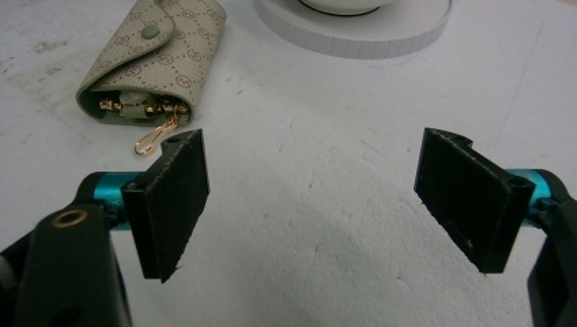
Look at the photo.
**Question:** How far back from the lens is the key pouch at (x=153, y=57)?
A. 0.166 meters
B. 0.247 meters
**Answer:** A

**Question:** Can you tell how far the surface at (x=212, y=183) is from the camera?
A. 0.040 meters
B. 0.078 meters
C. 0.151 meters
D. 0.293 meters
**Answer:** C

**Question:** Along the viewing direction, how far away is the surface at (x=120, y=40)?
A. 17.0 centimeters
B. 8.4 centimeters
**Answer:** A

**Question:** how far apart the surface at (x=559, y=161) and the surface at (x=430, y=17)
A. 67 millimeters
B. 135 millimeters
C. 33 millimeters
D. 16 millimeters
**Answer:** B

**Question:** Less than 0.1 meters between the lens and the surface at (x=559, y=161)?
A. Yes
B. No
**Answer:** B

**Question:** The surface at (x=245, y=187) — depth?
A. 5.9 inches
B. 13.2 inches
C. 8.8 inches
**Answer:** A

